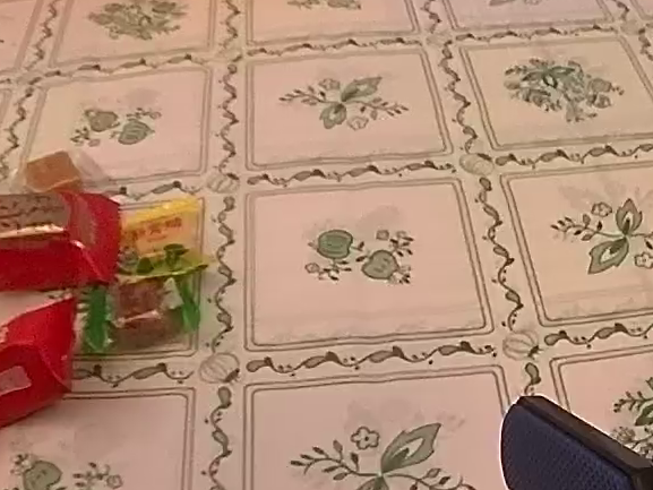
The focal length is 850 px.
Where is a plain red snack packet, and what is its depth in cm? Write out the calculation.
Pixel: (15, 241)
Endpoints: (32, 194), (37, 289)
Size in pixels = √((37 − 32)² + (289 − 194)²) = 95 px
Actual size ≈ 3.5 cm
Depth = focal length × actual size ÷ size in pixels = 850 × 3.5 ÷ 95 = 31.3 cm
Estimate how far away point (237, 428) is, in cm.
26.4
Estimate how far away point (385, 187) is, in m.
0.331
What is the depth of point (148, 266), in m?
0.303
